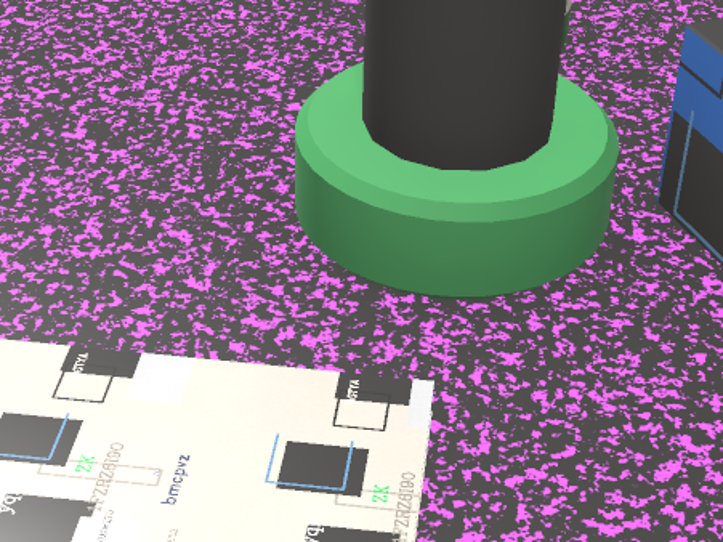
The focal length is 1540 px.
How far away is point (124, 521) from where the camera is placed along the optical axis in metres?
0.372

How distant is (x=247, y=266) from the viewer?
0.479 m

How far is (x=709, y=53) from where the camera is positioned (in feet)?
1.534

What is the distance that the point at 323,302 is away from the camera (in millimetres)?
465

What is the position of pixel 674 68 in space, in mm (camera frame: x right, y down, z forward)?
(120, -77, 591)

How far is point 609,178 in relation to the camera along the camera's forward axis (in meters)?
0.473

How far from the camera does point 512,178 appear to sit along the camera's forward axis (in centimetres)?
45.9

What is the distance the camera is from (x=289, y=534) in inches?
14.56

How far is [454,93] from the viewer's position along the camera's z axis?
0.447 m

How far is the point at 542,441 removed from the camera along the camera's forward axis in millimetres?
417
